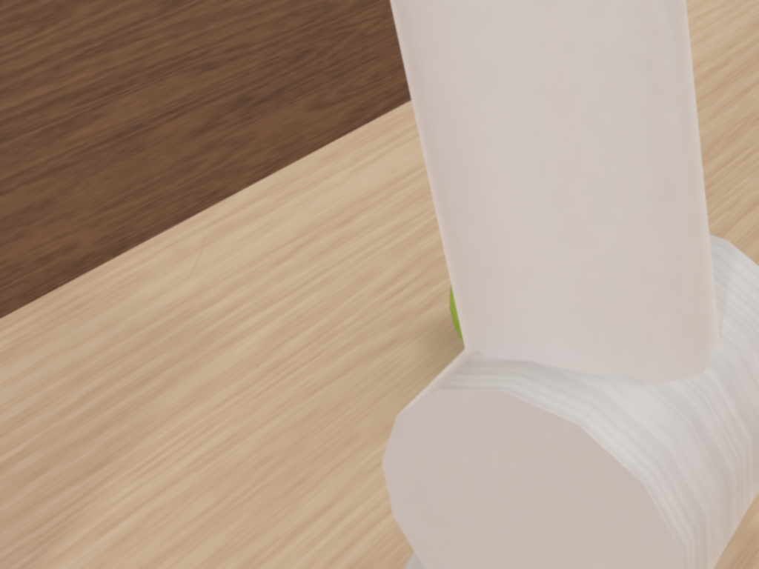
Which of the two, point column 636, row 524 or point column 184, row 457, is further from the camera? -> point column 184, row 457
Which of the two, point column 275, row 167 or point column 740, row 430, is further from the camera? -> point column 275, row 167
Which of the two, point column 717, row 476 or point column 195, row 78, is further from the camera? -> point column 195, row 78
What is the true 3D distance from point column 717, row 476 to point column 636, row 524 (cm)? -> 2.3
